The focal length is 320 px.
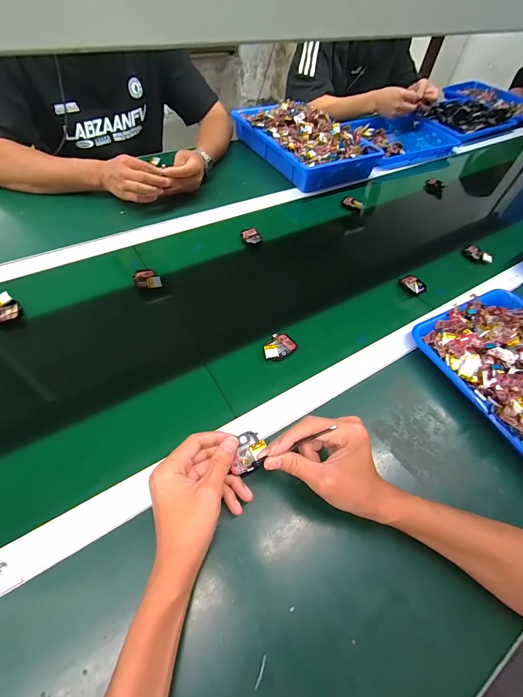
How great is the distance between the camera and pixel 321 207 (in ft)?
2.442

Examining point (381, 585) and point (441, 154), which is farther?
point (441, 154)

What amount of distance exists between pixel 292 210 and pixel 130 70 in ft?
1.572

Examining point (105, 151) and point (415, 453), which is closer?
point (415, 453)

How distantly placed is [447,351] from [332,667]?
0.404 m

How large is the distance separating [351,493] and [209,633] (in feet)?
0.600

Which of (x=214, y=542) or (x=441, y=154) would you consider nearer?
(x=214, y=542)

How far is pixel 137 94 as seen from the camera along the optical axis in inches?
29.84

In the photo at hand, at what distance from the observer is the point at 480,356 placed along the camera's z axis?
1.538 ft

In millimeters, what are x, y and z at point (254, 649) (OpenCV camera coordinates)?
(-6, 275, 288)

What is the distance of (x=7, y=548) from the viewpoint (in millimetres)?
312

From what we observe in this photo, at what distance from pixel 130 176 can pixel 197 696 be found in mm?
728

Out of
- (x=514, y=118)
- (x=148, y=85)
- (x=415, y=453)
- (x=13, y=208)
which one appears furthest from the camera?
(x=514, y=118)

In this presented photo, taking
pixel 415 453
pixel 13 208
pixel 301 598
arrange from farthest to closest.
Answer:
pixel 13 208 > pixel 415 453 > pixel 301 598

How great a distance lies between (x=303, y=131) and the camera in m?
0.797

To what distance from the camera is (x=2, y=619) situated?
0.928 feet

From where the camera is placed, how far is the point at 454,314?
0.505 meters

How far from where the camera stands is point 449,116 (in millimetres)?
1054

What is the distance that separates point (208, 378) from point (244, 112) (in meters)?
0.794

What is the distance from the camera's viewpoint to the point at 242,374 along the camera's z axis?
46.6cm

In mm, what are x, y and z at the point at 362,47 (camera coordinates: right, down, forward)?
(336, -1001, 1046)

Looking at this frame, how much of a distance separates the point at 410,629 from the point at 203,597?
0.203 metres

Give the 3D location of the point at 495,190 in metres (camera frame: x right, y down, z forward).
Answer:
(1.065, -0.718, 1.437)
